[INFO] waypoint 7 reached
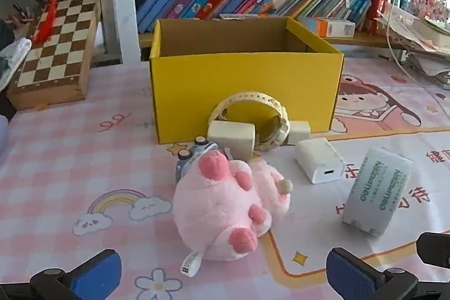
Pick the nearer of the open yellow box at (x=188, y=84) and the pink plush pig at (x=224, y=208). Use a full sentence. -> When the open yellow box at (x=188, y=84) and the pink plush pig at (x=224, y=208) are compared by distance to the camera, the closer is the pink plush pig.
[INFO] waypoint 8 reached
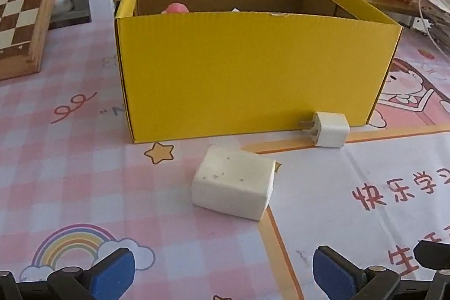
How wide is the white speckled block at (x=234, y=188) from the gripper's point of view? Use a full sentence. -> Measured across, the white speckled block at (x=234, y=188) comes to 54 mm.
